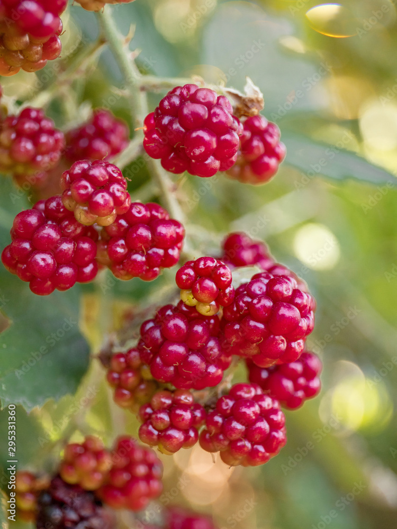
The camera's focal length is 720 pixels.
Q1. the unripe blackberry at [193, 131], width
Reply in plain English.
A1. Measured across, the unripe blackberry at [193, 131] comes to 1.4 cm.

